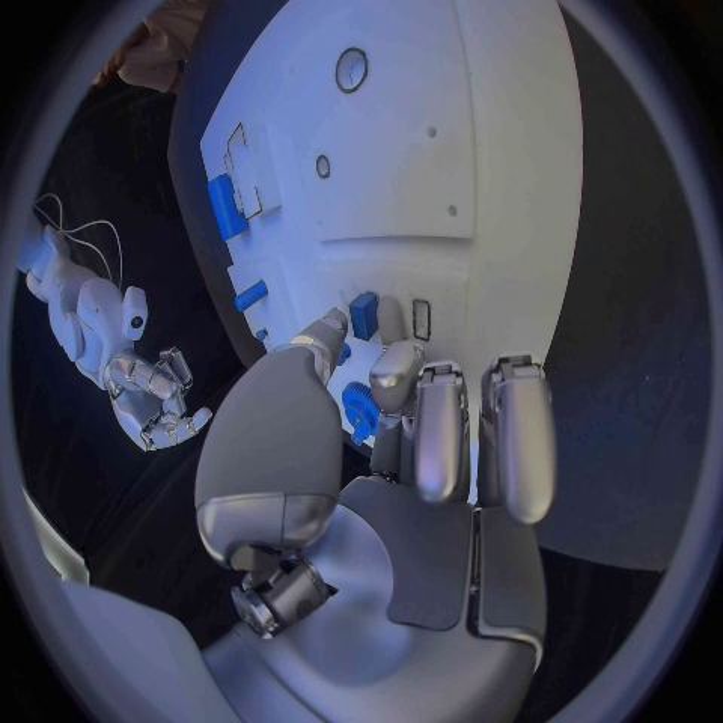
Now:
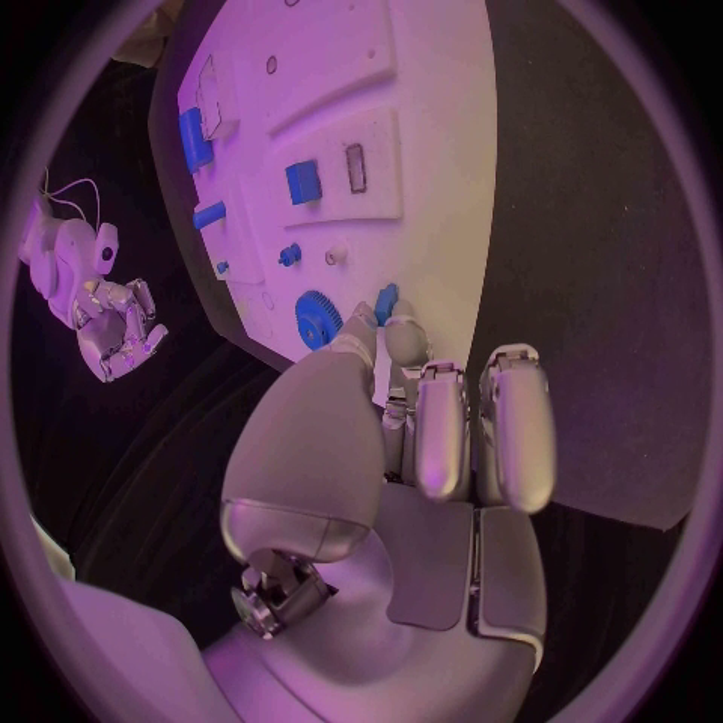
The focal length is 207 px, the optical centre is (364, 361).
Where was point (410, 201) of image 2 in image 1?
[467, 357]
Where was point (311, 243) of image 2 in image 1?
[362, 348]
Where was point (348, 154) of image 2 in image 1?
[415, 305]
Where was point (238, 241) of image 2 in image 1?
[281, 321]
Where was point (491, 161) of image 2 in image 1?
[545, 346]
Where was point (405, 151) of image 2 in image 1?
[471, 317]
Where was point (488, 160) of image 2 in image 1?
[542, 344]
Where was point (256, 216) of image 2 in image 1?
[302, 306]
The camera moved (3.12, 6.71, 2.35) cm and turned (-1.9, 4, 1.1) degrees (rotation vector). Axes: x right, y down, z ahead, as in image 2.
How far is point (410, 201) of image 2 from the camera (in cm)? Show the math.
In image 1: (467, 357)
Lens distortion: too large to triangulate
Depth ≈ 10.5 cm
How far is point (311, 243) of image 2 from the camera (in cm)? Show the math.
In image 1: (362, 348)
Lens distortion: too large to triangulate
Depth ≈ 16.2 cm
